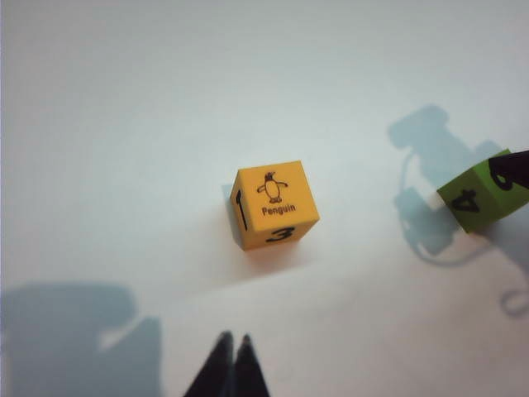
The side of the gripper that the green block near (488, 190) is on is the right.
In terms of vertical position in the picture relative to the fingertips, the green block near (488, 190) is further up.
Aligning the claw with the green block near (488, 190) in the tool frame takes 7.7 inches to the right and 2.8 inches down.
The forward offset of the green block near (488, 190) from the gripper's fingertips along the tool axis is 8.9 inches.
